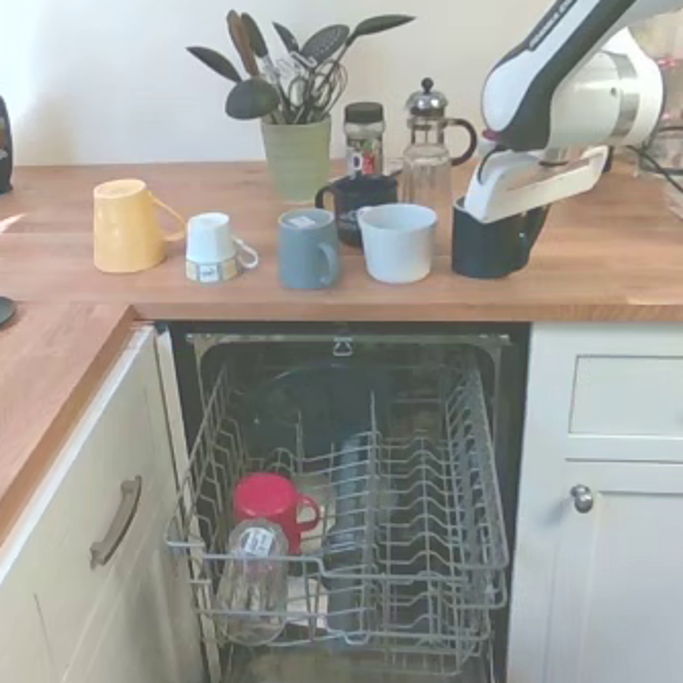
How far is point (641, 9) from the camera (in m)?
0.661
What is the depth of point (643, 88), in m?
0.788
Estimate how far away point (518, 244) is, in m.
1.022
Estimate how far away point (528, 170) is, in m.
0.938
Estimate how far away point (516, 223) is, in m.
1.002
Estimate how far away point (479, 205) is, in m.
0.941
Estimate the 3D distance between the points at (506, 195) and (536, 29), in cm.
23.7
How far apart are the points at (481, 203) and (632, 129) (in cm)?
18.8
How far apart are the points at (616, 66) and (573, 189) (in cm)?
24.0
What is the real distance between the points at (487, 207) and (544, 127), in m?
0.167
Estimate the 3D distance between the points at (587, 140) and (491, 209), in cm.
15.9
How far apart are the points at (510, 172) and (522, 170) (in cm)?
2.0
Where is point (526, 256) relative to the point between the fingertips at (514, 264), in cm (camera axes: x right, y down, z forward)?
1.1, -1.1, -1.4
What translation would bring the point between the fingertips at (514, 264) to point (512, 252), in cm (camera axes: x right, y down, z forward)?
-1.1, -1.6, -2.7
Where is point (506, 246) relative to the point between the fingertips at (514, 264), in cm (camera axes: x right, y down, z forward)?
-1.7, -2.4, -2.1
